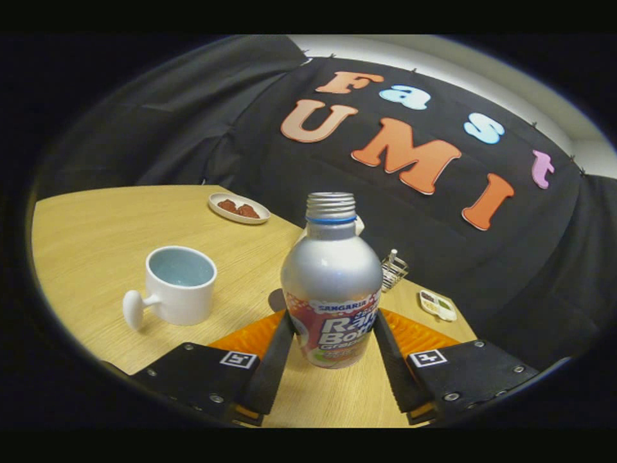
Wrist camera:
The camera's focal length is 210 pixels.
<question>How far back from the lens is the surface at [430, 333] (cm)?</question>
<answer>approximately 9.2 centimetres</answer>
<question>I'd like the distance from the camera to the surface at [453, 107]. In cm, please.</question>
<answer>approximately 59.3 centimetres</answer>
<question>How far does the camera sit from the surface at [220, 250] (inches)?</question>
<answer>approximately 16.5 inches</answer>
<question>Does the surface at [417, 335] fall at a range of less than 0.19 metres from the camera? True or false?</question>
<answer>true</answer>
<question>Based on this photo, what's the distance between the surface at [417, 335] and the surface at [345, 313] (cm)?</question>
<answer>approximately 4.7 centimetres</answer>
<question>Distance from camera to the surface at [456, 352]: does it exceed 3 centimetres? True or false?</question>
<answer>true</answer>
